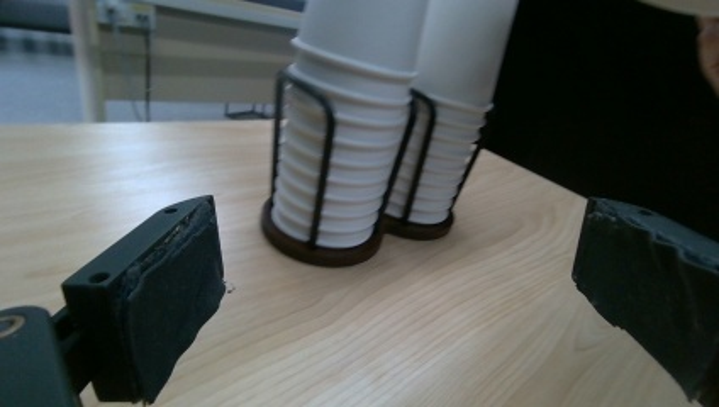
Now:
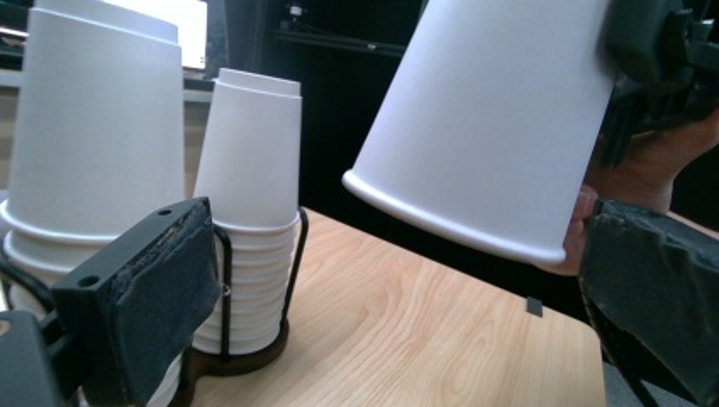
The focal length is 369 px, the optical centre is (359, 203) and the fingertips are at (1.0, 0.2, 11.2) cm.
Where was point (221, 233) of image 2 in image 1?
[431, 103]
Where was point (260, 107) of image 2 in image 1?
out of view
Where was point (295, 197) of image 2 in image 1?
[492, 89]
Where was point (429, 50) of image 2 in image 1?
out of view
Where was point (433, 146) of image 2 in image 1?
out of view
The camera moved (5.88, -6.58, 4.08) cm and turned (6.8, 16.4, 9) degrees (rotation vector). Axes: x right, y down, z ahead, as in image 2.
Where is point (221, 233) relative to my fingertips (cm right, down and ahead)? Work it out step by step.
Same point in image 1: (431, 103)
Lens distortion: small
With the camera's turn undone = (431, 103) rotated by (-6.8, -16.4, -9) degrees = (312, 148)
Disparity in x = 312 − 221 = 91 px
Pixels from centre = 312 − 359 = -47 px
Depth = (focal length × move right − pixels from centre × move ahead) / disparity = (369 × 5.88 − (-47) × 4.08) / 91 = (2169.72 − (-191.76)) / 91 = 2361.48 / 91 = 26.0 cm
Right of the camera = (x − centre x) × depth / focal length = (221 − 359) × 26.0 / 369 = -9.7 cm
Down from the camera = (y − centre y) × depth / focal length = (233 − 203) × 26.0 / 369 = 2.1 cm
From the fingertips = (right, down, depth) − fingertips = (-9.7, 2.1, 26.0) − (1.0, 0.2, 11.2) = (-10.7, 1.9, 14.8) cm
If I closed now, would that point be between the fingertips? no
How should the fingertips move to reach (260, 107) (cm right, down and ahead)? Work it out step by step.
Same point in image 1: out of view, so can't triangulate
Depth by eye ≈ 25.4 cm
Right of the camera = (x − centre x) × depth / focal length = (260 − 359) × 25.4 / 369 = -6.8 cm
Down from the camera = (y − centre y) × depth / focal length = (107 − 203) × 25.4 / 369 = -6.6 cm
From the fingertips = (right, down, depth) − fingertips = (-6.8, -6.6, 25.4) − (1.0, 0.2, 11.2) = (-7.8, -6.8, 14.2) cm
If I closed now, would that point be between the fingertips? no
